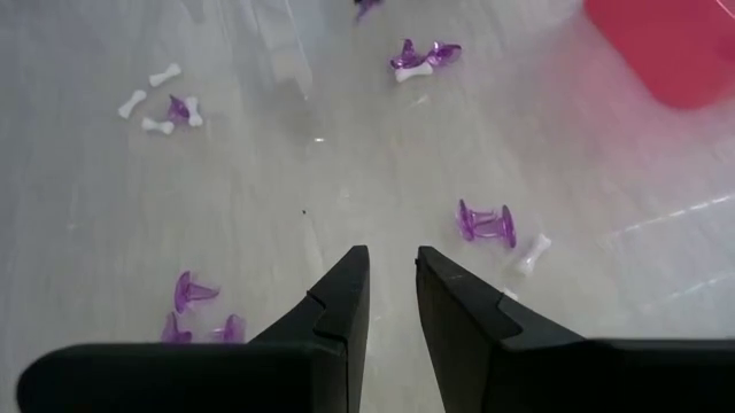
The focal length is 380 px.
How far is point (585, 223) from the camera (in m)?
0.20
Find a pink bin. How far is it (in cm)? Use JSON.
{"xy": [672, 34], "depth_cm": 19.6}
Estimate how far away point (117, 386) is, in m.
0.04
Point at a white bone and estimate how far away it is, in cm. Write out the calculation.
Location: (542, 242)
Edges: (522, 272), (546, 237)
Span in pixels = sqrt((546 - 522)^2 + (272 - 237)^2) = 42 px
Physical span ≈ 2.4 cm
Depth = focal length * physical span / span in pixels = 380 * 2.4 / 42 = 21.7 cm
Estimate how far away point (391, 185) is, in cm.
22.9
